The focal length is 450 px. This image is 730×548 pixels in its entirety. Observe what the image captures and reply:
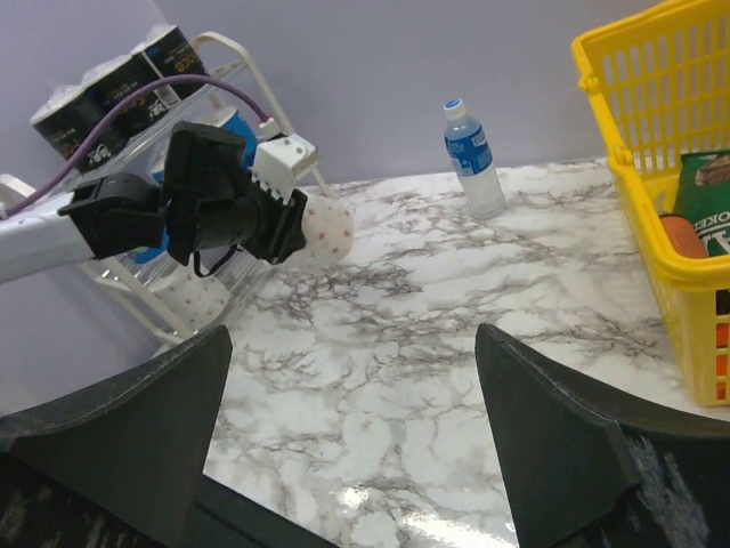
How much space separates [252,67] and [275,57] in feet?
0.380

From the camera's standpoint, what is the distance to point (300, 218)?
0.555m

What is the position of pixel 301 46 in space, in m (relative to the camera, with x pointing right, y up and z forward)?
(-0.131, 0.456, 0.882)

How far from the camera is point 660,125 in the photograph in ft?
2.030

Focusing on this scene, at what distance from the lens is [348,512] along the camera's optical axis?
521 mm

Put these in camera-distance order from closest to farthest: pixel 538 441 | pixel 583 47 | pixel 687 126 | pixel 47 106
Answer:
pixel 538 441 → pixel 583 47 → pixel 687 126 → pixel 47 106

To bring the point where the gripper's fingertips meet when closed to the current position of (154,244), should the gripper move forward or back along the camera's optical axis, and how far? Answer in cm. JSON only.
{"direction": "forward", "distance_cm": 29.2}

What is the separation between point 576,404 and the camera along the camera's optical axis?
0.259 ft

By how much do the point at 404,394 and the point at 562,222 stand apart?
1.210ft

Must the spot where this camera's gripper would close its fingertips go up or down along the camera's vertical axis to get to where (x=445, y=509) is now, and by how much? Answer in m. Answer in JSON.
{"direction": "down", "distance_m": 0.231}

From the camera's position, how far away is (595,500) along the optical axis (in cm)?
7.0

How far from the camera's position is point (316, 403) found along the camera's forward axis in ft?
2.151

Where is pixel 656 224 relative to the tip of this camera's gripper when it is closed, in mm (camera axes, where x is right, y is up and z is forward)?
(211, 57, 167)

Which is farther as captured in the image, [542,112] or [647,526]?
[542,112]

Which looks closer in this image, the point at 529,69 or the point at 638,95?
the point at 638,95

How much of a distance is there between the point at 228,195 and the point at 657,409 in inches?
17.73

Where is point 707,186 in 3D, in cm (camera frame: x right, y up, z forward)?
(41.7, 11.0, 54.3)

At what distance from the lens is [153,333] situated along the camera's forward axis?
96.5 cm

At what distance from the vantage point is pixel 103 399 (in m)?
0.086

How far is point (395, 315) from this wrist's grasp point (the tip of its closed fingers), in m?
0.568

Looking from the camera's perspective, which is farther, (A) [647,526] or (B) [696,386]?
(B) [696,386]

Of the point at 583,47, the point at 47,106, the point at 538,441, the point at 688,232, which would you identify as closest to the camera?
the point at 538,441

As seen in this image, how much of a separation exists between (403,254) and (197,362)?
0.704 m

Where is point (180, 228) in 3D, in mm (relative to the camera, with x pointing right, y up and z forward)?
(-191, 49, 456)

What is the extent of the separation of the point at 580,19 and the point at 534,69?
94mm

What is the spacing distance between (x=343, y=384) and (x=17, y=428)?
1.994 ft

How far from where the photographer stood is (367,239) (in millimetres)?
894
